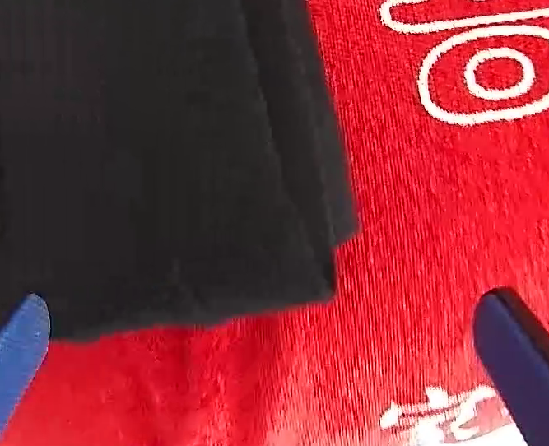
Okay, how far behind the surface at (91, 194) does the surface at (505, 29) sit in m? 0.031 m
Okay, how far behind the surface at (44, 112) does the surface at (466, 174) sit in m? 0.032 m
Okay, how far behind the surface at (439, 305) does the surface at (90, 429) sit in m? 0.042 m
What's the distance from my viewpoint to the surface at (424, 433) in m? 0.273 m
